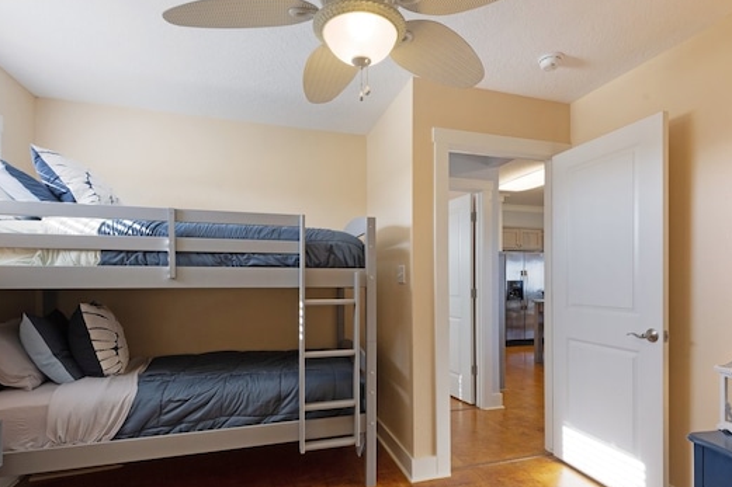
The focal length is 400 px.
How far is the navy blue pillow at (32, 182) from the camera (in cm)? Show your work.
Edges: (0, 159), (56, 201)
Real span ≈ 37.5 cm
Apparent span = √((56 - 0)² + (201 - 159)²) = 70 px
Distance = focal length · real span / apparent span = 400 · 37.5 / 70 = 214.3 cm
